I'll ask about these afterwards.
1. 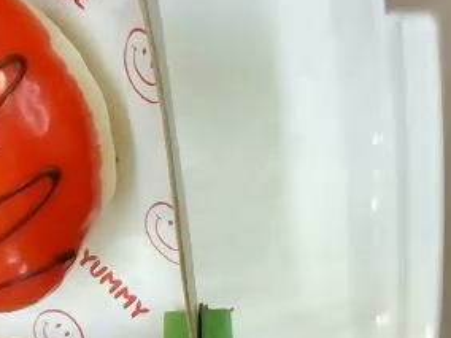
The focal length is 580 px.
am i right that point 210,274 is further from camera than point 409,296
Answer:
yes
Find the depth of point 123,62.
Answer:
Close to 132 mm.
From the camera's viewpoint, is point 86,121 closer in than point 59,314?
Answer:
yes
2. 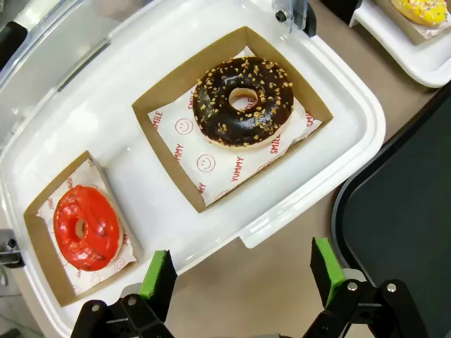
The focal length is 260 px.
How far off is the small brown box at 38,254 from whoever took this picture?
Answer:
Estimated at 246 mm.
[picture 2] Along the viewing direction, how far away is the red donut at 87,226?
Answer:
220 mm or so.
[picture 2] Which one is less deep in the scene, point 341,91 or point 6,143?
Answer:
Point 341,91 is nearer.
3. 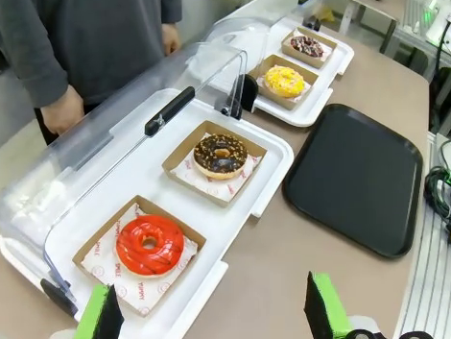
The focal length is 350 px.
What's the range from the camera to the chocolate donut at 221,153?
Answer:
Looks like 596 mm.
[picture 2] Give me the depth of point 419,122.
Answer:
It's about 211 mm away.
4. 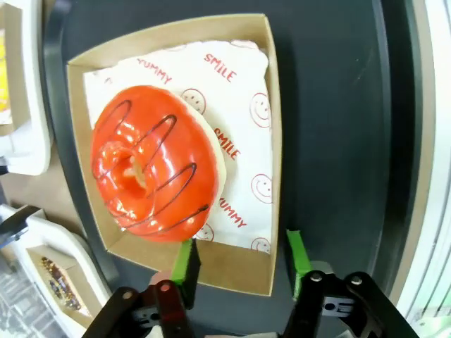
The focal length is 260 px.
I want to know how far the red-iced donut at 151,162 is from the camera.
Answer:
It's about 119 mm away.
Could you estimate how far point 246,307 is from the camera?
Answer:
Roughly 192 mm from the viewpoint.
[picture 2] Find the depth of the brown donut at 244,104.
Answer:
Around 228 mm.
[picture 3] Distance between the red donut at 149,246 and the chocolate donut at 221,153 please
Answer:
My estimate is 206 mm.
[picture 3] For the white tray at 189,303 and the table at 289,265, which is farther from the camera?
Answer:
The table is the more distant one.
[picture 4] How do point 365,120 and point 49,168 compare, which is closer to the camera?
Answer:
Point 365,120 is the nearer one.
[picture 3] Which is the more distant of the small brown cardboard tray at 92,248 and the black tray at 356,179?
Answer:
The farther one is the black tray.
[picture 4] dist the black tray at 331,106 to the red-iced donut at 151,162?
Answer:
Somewhere around 94 mm.
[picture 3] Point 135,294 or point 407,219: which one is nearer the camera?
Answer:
It looks like point 135,294 is nearer.
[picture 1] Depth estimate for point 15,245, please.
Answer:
Its depth is about 123 mm.
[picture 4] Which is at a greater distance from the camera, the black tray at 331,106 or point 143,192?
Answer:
Point 143,192, by depth.
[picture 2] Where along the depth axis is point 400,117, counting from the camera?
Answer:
Depth: 221 mm.
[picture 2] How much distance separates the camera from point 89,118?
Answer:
Somewhere near 286 mm.
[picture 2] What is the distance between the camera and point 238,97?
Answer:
229 mm from the camera.
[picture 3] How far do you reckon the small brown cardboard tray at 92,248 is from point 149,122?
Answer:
213 mm or so.
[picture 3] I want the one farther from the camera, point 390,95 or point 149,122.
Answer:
The more distant is point 390,95.
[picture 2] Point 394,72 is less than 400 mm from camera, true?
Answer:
yes
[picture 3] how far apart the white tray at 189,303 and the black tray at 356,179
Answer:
Roughly 407 mm.
